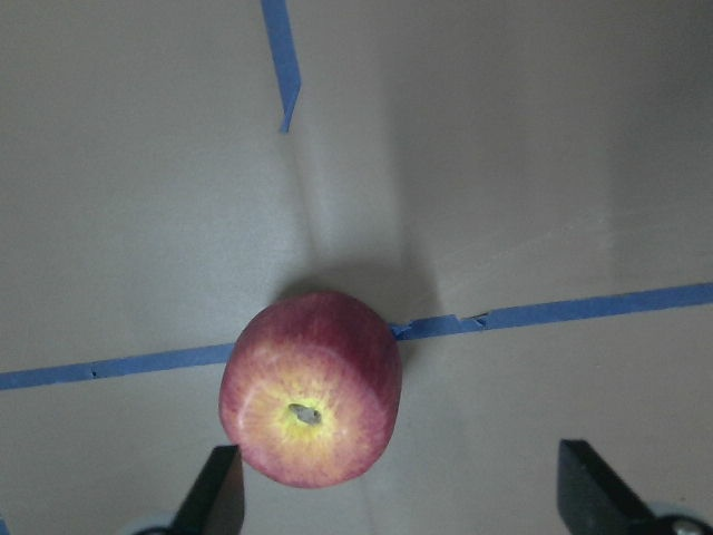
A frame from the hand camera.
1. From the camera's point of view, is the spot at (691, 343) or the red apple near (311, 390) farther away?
The farther one is the spot at (691, 343).
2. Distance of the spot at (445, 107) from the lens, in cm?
Depth: 21.1 centimeters.
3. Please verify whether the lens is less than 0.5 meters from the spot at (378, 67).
yes
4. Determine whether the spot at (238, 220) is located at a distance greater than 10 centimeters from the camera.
yes
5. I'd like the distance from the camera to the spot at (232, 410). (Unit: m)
About 0.197 meters.
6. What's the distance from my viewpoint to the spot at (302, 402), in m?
Looks like 0.192 meters.
